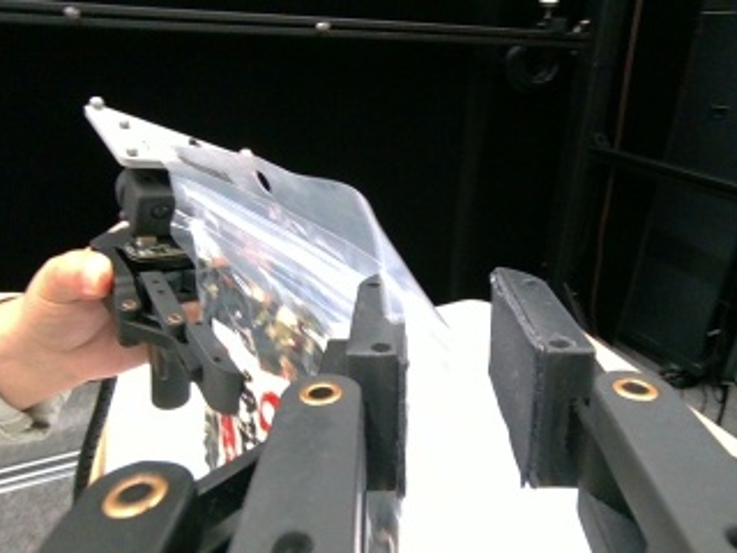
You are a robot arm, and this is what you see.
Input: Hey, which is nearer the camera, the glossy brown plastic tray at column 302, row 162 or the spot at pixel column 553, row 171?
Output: Not in this picture.
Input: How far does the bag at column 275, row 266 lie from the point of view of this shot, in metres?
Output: 0.183
